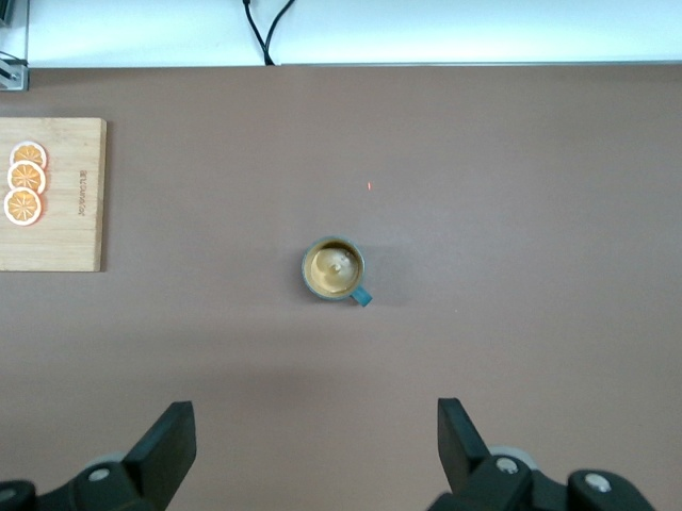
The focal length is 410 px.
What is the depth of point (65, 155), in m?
0.631
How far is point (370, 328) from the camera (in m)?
0.618
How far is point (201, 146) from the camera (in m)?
0.642
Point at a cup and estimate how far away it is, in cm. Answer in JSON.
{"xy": [333, 268], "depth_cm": 62.1}
